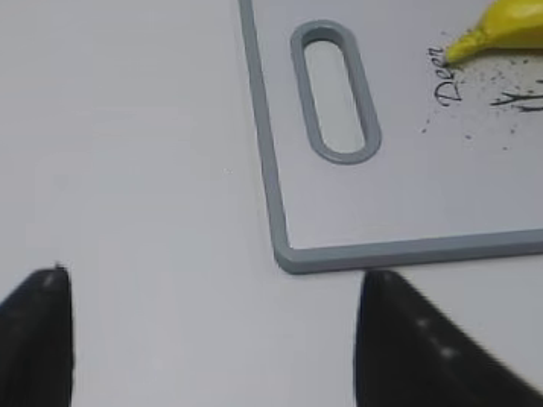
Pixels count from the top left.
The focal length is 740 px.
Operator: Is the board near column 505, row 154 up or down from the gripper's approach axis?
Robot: Move down.
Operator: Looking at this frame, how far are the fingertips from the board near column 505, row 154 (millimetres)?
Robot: Looks like 324 mm.
